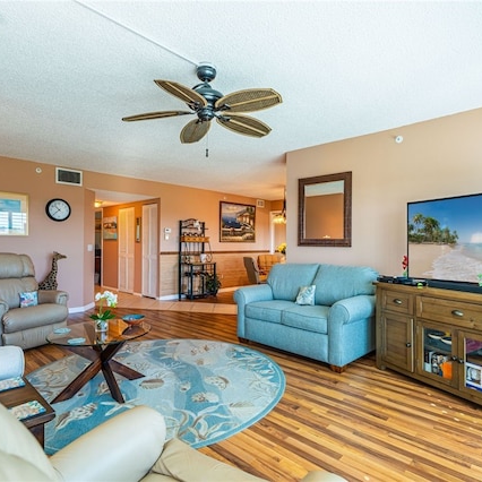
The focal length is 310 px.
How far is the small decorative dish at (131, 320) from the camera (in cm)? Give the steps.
Endpoints: (121, 319), (144, 317)
Actual size ≈ 22.1 cm
Apparent size = √((144 − 121)² + (319 − 317)²) = 23 px
Depth = focal length × actual size / apparent size = 310 × 22.1 / 23 = 297.9 cm
